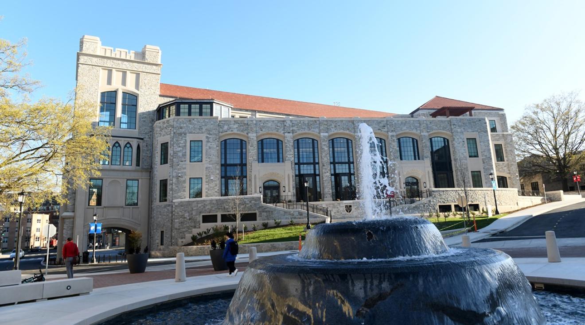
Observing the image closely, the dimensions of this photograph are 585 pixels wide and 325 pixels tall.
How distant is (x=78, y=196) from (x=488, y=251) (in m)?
38.2

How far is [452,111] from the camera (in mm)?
45844

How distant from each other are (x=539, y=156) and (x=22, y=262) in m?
74.7

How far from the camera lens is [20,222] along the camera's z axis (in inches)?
559

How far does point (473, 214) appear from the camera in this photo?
31781 mm

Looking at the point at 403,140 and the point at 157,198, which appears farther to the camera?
the point at 403,140

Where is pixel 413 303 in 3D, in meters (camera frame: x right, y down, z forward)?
(1.29, 1.50, 3.47)

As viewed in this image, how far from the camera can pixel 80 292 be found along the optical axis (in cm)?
881

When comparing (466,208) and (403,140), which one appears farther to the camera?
(403,140)

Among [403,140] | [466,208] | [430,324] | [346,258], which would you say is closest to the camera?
[430,324]

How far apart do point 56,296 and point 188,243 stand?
22754 millimetres

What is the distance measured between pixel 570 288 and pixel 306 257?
582 centimetres

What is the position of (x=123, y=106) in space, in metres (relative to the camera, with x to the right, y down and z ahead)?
(-19.36, -6.44, 37.50)

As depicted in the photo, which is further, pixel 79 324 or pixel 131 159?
pixel 131 159

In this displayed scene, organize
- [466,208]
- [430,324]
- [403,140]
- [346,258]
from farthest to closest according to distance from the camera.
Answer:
[403,140] → [466,208] → [346,258] → [430,324]

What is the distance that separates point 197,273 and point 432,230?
10.8m

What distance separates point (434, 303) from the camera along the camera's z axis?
3.50 m

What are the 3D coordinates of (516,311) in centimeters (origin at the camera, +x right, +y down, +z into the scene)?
(278, 185, 406)

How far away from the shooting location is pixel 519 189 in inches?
1731

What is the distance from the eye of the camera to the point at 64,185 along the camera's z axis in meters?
20.3

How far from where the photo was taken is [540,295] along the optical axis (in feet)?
21.4

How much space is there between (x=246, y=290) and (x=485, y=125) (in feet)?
149

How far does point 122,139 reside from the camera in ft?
120
